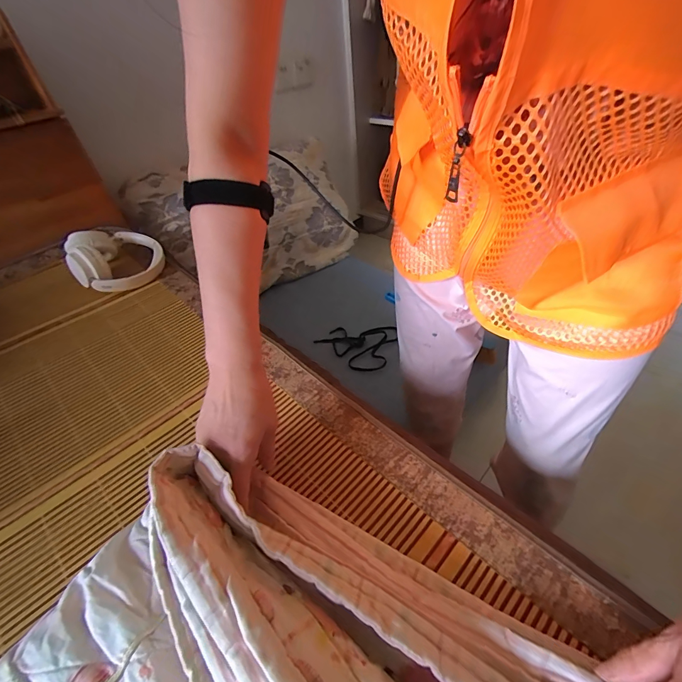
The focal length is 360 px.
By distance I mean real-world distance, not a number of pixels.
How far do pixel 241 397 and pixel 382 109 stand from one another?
1642 millimetres

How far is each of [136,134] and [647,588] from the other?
1884mm

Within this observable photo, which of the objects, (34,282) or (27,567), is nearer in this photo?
(27,567)

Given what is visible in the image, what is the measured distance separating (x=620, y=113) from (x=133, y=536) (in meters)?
0.500

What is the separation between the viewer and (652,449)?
1169 mm

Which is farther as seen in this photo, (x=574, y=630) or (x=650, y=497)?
(x=650, y=497)

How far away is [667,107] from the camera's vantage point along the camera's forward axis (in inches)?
8.00

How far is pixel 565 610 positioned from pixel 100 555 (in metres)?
0.409

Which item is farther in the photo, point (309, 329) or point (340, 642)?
point (309, 329)

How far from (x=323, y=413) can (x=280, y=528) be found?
0.156 meters

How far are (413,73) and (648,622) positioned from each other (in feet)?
1.521

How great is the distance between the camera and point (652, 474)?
1.128m

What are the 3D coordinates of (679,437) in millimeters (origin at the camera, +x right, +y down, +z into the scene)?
(1075, 306, 1142)

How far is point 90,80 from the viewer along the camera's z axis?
2.892ft

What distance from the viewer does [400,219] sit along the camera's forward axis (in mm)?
476

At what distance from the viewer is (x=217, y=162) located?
31.5 cm

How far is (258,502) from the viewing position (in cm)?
36.0

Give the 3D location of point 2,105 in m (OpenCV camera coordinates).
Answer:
(-0.717, -0.499, 0.763)

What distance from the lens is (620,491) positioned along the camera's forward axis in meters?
1.161

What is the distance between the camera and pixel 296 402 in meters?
0.491

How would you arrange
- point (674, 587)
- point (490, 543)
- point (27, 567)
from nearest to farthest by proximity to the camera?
1. point (490, 543)
2. point (27, 567)
3. point (674, 587)

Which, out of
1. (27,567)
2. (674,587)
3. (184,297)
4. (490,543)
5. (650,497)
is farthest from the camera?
(650,497)

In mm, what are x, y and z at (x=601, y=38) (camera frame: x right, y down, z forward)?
(128, -149, 177)
